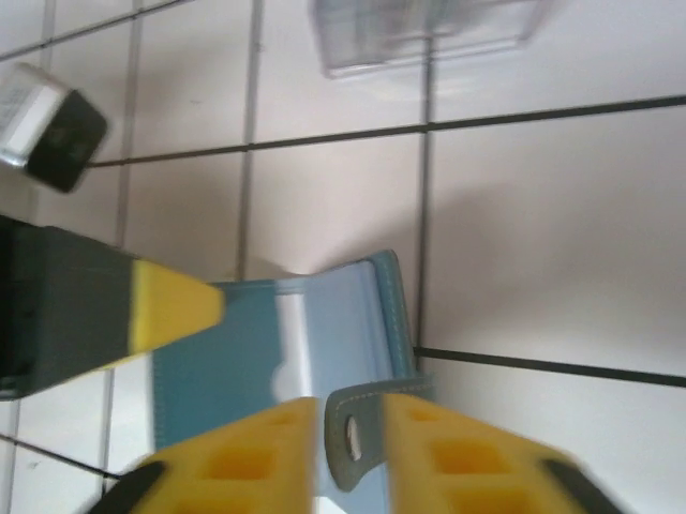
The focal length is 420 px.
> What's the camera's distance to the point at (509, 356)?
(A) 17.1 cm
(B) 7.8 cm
A
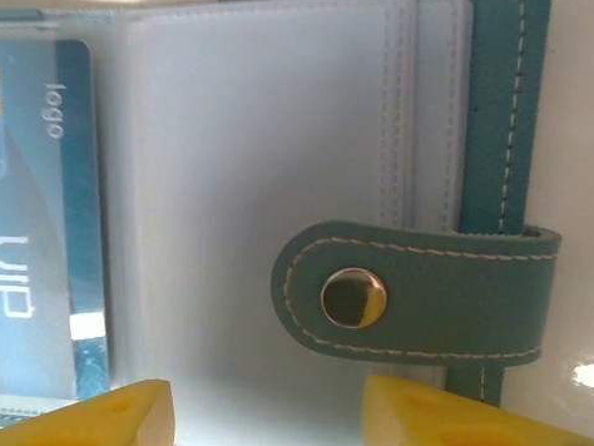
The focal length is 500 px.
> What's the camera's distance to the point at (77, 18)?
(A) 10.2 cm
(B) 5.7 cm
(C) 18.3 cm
A
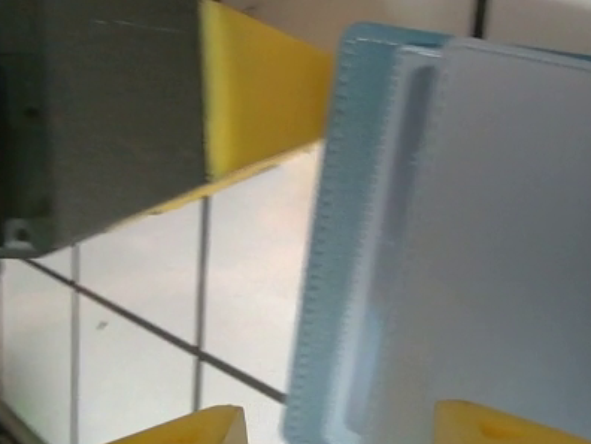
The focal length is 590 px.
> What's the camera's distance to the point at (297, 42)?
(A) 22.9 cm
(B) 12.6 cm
B
